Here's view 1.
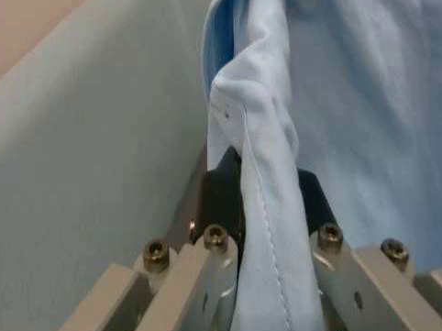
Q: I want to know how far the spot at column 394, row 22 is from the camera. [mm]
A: That's 166 mm.
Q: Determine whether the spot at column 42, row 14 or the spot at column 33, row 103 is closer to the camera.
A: The spot at column 33, row 103 is closer to the camera.
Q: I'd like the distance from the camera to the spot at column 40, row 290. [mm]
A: It's 451 mm away.
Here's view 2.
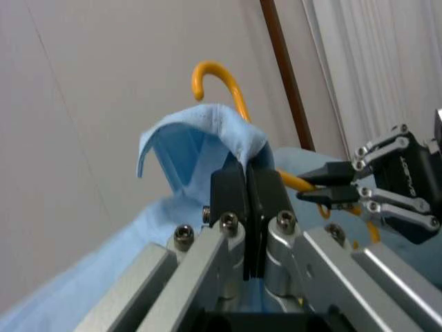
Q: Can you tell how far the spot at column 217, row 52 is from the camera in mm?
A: It's 845 mm away.
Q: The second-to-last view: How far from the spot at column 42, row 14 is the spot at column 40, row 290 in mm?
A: That's roughly 378 mm.
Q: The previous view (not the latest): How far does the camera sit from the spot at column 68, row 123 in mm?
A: 498 mm or so.
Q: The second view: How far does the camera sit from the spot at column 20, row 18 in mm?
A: Around 549 mm.
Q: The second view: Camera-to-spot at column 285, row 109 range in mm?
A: Maybe 1007 mm.
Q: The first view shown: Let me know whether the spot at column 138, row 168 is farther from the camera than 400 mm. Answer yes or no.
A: Yes.
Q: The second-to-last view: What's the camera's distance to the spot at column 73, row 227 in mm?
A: I'd say 503 mm.
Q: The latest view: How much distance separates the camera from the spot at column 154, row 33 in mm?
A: Its depth is about 725 mm.
